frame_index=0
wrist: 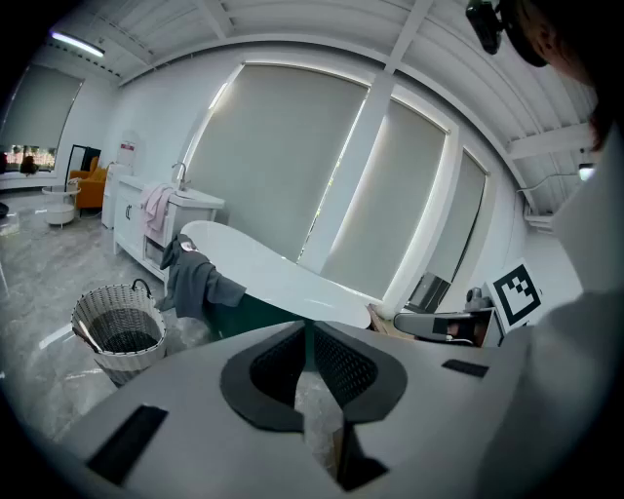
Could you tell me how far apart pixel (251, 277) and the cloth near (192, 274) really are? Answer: About 60.3 cm.
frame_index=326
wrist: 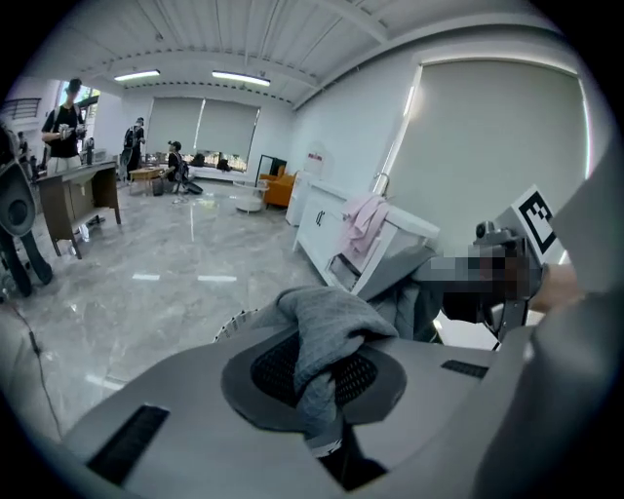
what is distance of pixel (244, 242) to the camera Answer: About 152.7 cm.
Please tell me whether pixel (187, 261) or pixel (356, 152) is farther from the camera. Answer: Pixel (356, 152).
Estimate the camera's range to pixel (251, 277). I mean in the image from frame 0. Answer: About 107.3 cm.
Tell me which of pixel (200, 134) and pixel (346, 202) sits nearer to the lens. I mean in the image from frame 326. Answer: Pixel (346, 202).
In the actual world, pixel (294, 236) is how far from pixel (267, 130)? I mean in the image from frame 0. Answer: About 107.1 cm.
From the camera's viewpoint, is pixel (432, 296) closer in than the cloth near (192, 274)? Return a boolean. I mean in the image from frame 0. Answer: False
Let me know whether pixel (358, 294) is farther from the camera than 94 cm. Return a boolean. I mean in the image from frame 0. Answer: True
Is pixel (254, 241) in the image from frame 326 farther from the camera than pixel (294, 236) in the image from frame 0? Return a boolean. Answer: True
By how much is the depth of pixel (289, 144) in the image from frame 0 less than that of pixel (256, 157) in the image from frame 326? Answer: 277.3 cm.
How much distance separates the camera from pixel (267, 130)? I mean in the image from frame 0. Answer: About 116.6 cm.
